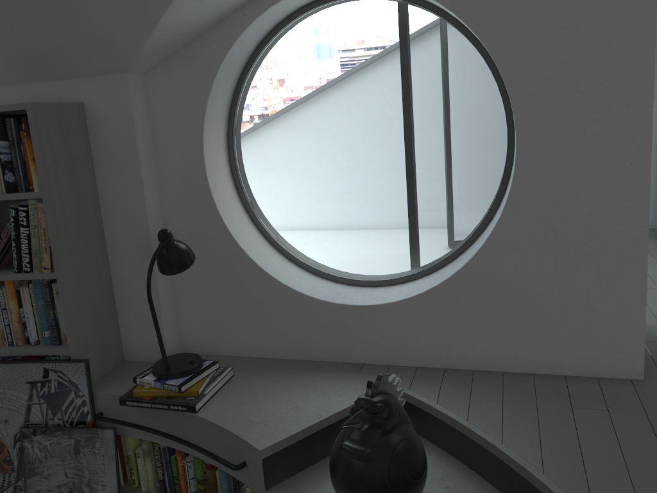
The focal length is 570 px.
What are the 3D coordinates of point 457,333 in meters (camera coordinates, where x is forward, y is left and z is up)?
(2.62, -0.60, -0.48)

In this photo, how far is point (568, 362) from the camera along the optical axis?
2503 millimetres

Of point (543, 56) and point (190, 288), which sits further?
point (190, 288)

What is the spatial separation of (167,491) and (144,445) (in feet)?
0.78

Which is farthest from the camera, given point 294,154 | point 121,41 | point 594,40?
point 294,154

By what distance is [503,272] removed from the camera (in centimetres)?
250

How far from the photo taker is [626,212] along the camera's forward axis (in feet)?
7.57

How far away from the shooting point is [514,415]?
2.23 meters

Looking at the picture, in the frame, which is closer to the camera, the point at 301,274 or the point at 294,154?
the point at 301,274

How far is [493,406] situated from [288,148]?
2134 cm

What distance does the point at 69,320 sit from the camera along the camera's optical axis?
2.67 metres

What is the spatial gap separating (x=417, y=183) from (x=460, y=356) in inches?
1477

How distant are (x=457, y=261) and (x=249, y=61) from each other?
4.75ft

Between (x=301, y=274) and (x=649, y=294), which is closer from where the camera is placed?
(x=301, y=274)

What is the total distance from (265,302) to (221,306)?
26 centimetres

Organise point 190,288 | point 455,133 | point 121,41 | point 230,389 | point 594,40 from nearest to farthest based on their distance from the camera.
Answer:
1. point 594,40
2. point 121,41
3. point 230,389
4. point 190,288
5. point 455,133

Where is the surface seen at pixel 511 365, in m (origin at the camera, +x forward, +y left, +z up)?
(2.58, -0.83, -0.62)

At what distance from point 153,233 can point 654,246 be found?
12.4 feet

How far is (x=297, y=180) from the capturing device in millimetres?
23255

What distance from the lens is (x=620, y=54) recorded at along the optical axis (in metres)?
2.19

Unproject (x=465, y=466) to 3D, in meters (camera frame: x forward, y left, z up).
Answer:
(2.22, -0.54, -0.92)

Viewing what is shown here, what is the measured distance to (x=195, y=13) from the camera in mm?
2410

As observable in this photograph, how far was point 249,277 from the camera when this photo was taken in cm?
288
